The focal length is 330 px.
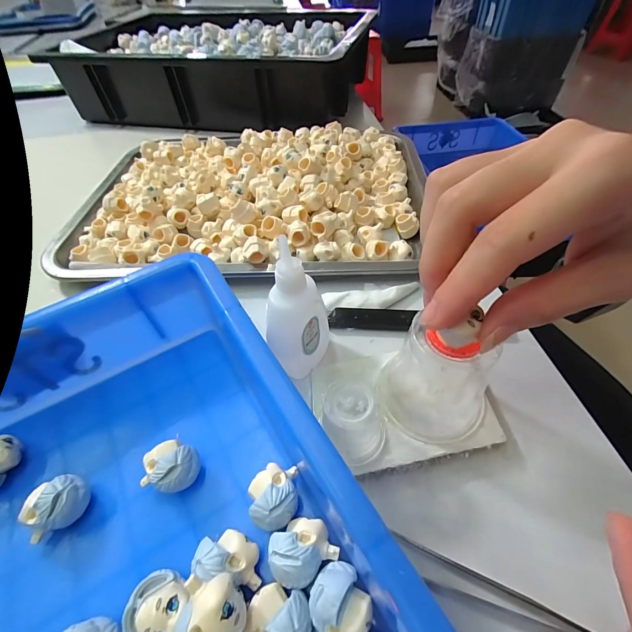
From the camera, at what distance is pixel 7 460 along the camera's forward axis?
17.8cm

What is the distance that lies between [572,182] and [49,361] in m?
0.264

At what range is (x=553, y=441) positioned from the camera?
185mm

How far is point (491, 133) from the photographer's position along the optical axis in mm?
736

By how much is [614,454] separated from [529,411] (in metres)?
0.042

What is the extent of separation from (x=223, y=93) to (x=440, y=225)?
1.541ft

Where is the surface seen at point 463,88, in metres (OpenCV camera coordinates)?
(0.989, -1.524, 2.219)

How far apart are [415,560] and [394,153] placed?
37.6 centimetres

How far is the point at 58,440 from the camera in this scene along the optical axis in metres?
0.198

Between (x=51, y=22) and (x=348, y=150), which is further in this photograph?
(x=51, y=22)

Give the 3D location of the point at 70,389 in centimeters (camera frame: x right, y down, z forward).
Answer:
(-15.8, 4.7, 21.3)

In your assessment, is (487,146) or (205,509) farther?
(487,146)

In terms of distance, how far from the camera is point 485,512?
16.5cm

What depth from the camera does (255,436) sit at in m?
0.191

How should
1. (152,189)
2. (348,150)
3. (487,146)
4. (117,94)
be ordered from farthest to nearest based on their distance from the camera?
(487,146) → (117,94) → (348,150) → (152,189)

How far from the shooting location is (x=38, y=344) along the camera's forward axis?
186mm

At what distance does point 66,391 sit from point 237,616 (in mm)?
172

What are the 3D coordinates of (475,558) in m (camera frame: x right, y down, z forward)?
(0.073, 0.111, 0.151)

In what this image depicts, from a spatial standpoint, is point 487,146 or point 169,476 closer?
point 169,476

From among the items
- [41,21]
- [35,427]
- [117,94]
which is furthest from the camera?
[41,21]

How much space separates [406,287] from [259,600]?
20.7 centimetres

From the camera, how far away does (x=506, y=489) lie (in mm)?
172

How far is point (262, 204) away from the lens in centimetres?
29.0
